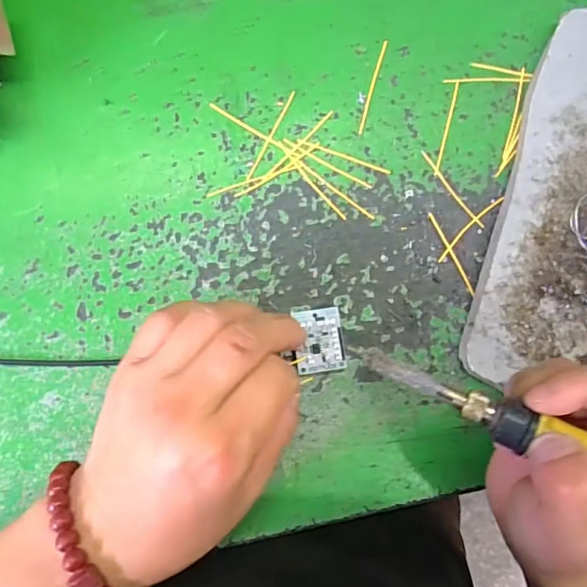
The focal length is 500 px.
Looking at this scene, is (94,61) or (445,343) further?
(445,343)

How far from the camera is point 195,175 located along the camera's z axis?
9.90 inches

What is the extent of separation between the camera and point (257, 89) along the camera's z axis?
0.845 feet

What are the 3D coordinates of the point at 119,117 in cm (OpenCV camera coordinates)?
(-8.6, -8.7, 24.6)

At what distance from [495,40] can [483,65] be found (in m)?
0.017

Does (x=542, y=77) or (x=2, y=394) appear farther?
(x=542, y=77)

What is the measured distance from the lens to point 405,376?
218 millimetres

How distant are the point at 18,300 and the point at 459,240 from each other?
0.751 feet

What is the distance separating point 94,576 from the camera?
187 mm

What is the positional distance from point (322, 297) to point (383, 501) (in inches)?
4.47

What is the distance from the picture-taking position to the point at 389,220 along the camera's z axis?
26.9cm

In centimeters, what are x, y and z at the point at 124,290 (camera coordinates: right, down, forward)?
(-8.3, -0.2, 24.5)

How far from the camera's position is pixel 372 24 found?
0.269 metres

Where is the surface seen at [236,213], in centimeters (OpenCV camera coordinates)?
(-2.9, -4.1, 25.5)

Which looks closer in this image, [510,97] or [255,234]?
[255,234]

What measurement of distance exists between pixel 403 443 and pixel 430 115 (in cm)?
18.0

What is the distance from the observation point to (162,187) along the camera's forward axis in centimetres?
24.9

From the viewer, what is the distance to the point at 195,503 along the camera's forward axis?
181 millimetres

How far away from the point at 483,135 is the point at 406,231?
7.3 centimetres

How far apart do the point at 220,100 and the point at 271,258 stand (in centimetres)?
8.5

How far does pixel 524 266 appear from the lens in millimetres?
269
